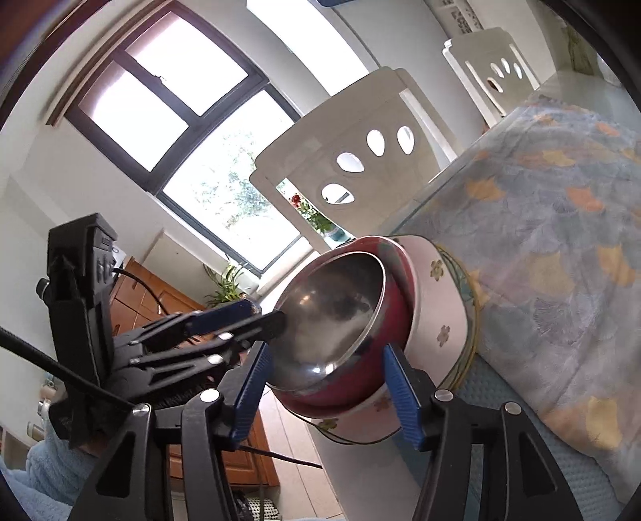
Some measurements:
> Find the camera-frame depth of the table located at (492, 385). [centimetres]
14.5 centimetres
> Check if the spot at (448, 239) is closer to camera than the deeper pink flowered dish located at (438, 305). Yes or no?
no
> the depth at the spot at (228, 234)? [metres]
1.636 metres
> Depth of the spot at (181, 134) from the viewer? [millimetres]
1061 millimetres
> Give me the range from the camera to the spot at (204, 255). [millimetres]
1531 millimetres
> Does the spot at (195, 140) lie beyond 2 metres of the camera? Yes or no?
no
